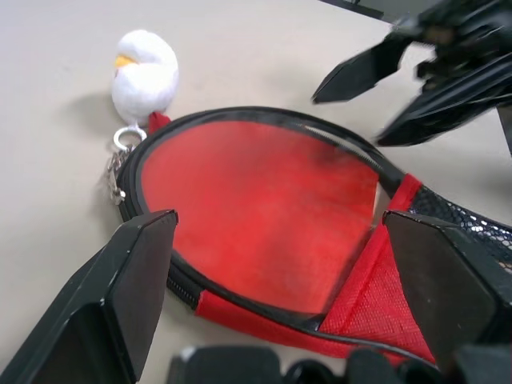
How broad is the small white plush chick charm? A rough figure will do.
about 4 cm

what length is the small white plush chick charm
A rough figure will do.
about 6 cm

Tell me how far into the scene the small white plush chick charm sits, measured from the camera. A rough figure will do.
about 20 cm

